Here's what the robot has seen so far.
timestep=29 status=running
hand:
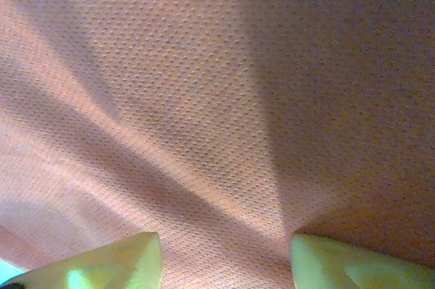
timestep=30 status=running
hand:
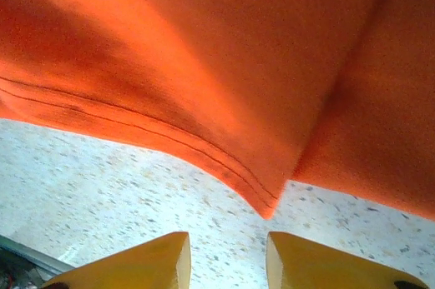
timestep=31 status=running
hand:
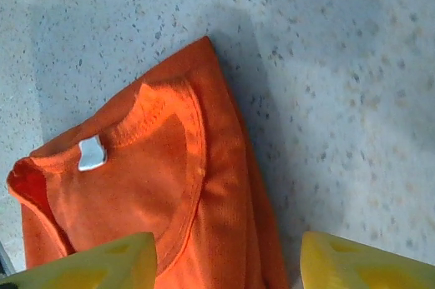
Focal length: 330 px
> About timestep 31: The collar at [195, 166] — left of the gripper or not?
Yes
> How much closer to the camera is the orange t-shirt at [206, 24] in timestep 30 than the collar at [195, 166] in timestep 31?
30 mm
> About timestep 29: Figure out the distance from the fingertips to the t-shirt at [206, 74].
51 mm
